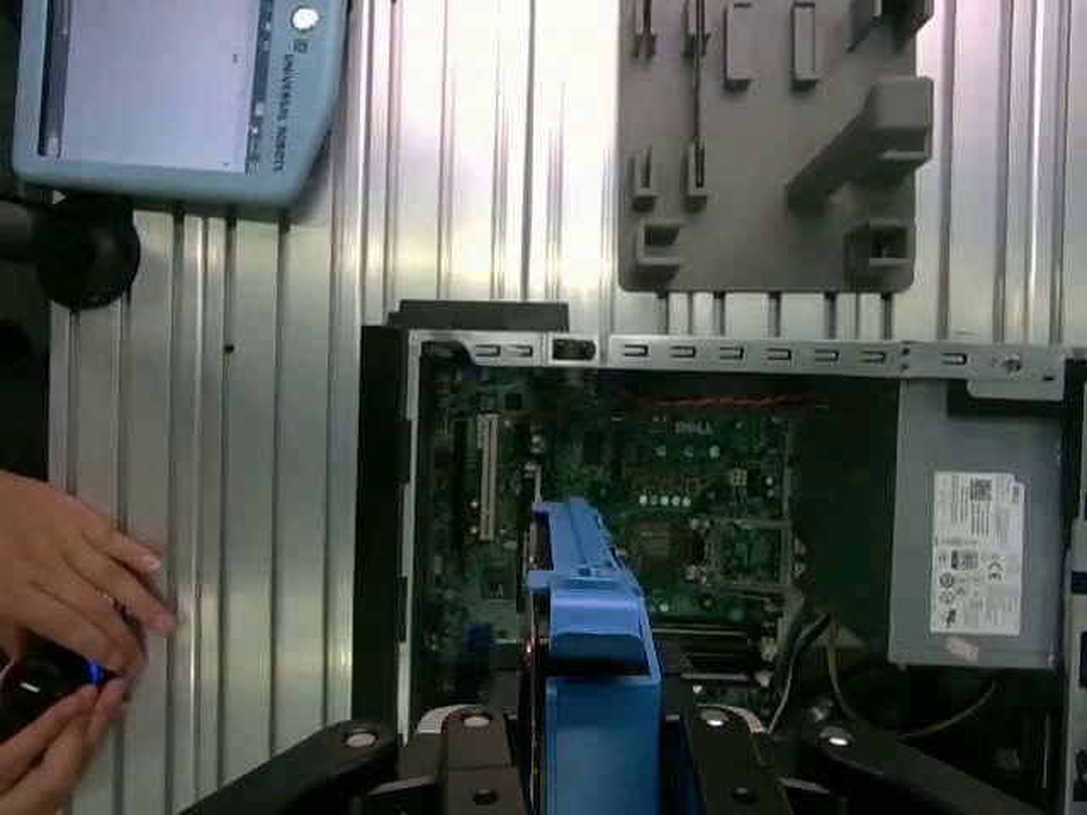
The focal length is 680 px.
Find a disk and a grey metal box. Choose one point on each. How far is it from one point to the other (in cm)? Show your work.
Disk: pixel (586, 629), depth ≈ 12.8 cm
Grey metal box: pixel (979, 544), depth ≈ 32.2 cm
Gap across the image ≈ 20.4 cm
Depth gap = 32.2 - 12.8 = 19.4 cm
Distance = √(gap across the image² + depth gap²) = √(20.4² + 19.4²) = 28.2 cm
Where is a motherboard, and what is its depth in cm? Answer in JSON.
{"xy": [680, 493], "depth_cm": 46.7}
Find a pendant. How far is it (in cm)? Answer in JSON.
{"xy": [170, 94], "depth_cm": 46.6}
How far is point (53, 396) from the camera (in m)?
0.502
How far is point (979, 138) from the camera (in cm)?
47.5
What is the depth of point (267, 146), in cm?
45.7
